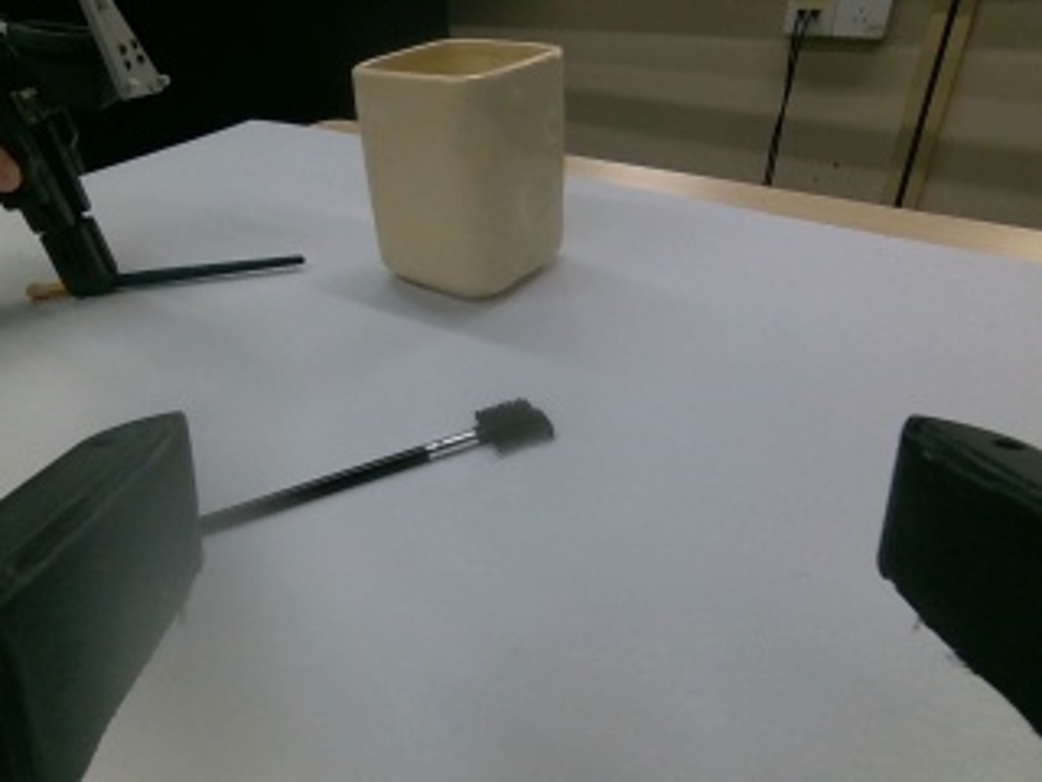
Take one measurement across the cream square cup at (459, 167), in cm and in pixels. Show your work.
True size ≈ 9.7 cm
Endpoints: (366, 167), (561, 167)
Size in the image = 561 − 366 = 195 px
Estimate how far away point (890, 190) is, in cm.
136.2
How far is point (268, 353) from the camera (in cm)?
34.0
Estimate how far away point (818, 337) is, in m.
0.317
